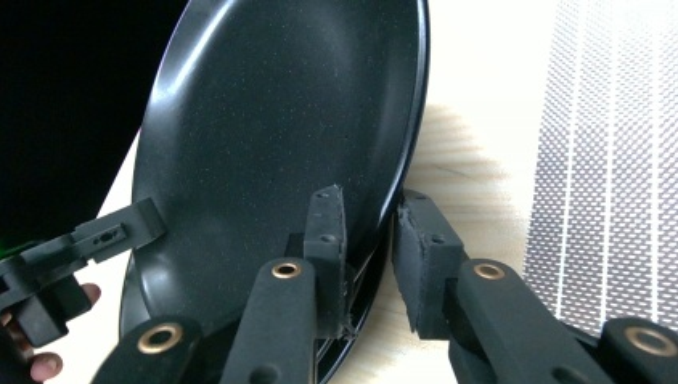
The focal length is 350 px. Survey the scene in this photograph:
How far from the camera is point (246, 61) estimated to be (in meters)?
0.21

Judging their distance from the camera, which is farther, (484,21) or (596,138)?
(484,21)

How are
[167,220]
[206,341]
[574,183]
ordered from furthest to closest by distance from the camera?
[167,220], [574,183], [206,341]

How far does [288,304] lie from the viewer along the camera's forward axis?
0.06 m

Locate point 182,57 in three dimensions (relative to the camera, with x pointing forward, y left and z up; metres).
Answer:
(0.238, 0.107, 0.093)

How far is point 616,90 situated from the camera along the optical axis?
0.14 meters

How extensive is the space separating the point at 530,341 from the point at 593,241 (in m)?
0.10

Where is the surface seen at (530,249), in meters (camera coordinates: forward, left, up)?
(0.138, -0.076, -0.023)

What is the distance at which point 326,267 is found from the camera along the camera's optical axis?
76mm

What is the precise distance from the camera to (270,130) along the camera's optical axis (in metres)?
0.19

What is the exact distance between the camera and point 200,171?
0.22 metres

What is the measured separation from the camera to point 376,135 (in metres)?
0.13

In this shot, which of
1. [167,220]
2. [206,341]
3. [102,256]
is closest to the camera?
[206,341]

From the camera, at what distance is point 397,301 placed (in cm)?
16.3

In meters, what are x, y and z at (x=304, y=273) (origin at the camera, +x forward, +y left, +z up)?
(0.071, 0.007, -0.017)

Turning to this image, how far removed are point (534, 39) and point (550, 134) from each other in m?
0.06

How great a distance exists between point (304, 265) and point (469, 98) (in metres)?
0.15

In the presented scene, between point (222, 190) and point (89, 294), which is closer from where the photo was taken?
point (222, 190)

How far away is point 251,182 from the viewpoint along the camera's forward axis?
0.19 m

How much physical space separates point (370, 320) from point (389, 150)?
0.09 meters

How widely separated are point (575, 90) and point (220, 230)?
186mm

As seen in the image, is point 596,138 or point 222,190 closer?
point 596,138

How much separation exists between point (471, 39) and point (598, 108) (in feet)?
0.27
